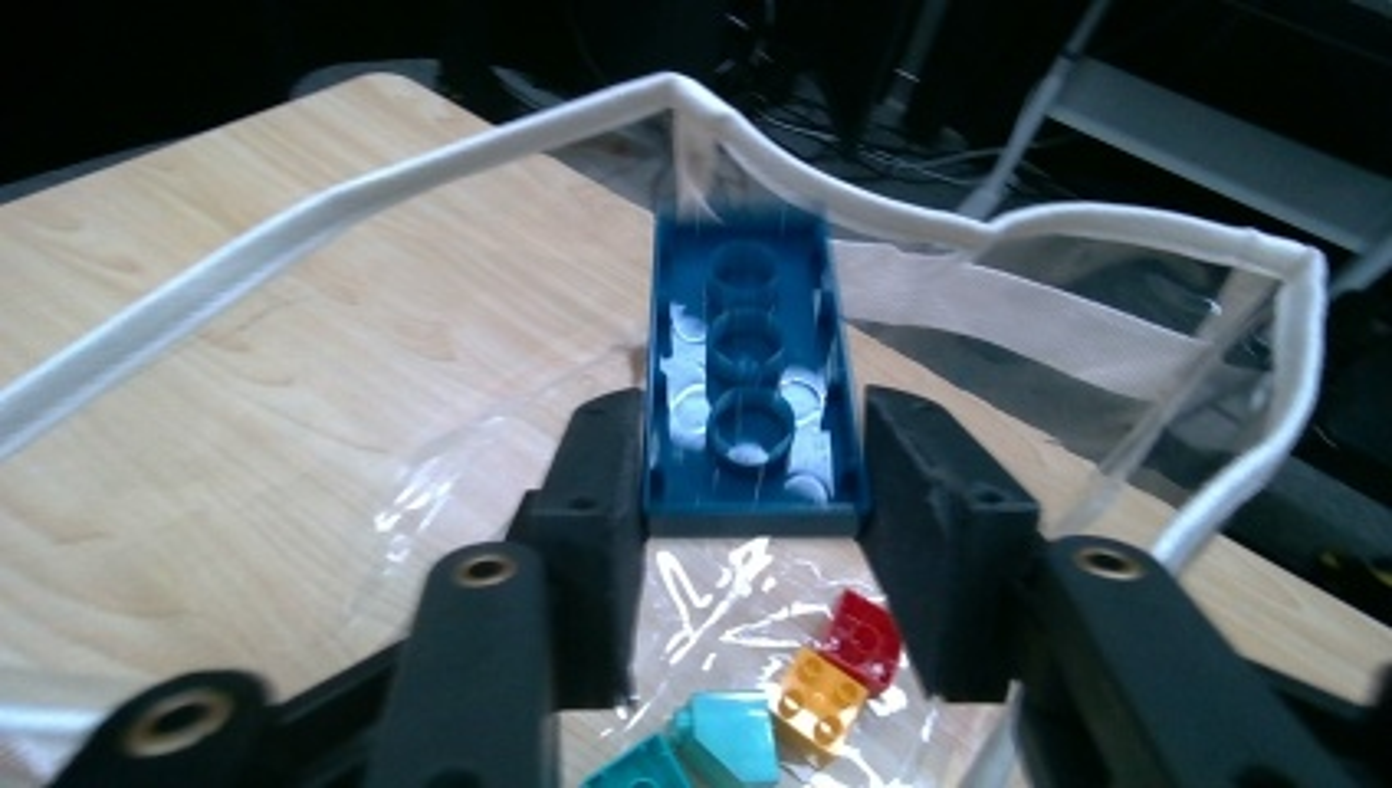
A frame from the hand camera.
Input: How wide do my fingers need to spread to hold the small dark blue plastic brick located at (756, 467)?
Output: About 29mm
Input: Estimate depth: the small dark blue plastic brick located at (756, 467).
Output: About 93mm
